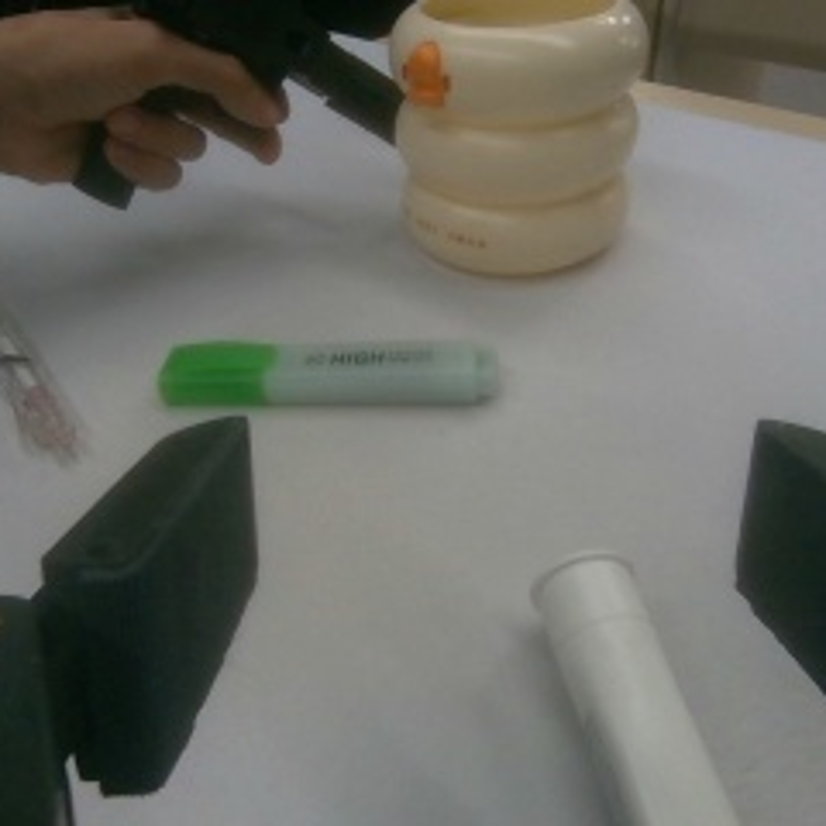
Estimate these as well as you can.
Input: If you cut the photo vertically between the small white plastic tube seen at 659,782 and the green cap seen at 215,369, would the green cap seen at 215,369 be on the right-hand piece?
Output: no
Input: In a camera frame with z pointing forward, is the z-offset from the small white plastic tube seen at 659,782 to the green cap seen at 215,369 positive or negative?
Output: positive
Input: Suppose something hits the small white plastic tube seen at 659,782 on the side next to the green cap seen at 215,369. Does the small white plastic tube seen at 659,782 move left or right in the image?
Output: right
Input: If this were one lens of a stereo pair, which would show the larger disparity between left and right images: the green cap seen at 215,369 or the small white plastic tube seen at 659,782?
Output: the small white plastic tube
